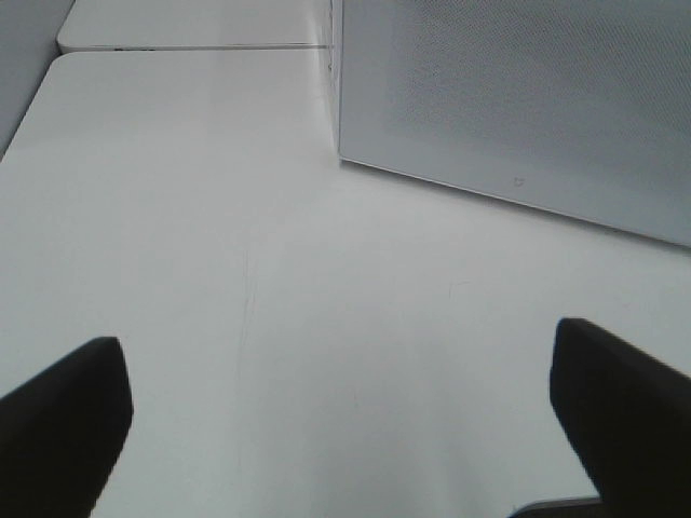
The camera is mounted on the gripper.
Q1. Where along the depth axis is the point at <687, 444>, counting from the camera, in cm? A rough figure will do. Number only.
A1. 8

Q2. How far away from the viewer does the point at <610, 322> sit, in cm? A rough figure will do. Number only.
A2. 43

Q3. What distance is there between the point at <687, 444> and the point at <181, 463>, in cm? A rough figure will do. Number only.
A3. 35

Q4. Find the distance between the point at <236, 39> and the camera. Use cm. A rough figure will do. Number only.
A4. 72

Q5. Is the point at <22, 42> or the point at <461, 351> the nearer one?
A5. point at <461, 351>

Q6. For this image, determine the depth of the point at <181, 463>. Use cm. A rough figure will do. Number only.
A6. 36

